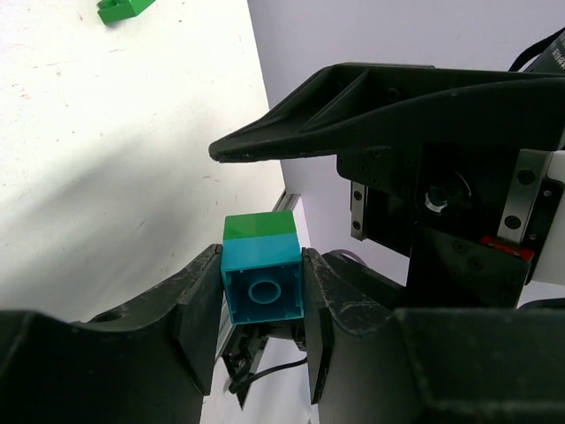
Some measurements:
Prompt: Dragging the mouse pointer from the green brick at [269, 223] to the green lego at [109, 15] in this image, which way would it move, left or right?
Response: left

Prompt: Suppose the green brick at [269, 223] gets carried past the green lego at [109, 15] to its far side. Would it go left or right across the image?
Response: left

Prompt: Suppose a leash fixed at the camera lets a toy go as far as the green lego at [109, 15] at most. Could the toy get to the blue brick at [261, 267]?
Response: yes

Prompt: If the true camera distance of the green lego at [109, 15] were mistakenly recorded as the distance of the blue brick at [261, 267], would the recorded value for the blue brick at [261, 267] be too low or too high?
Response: too high

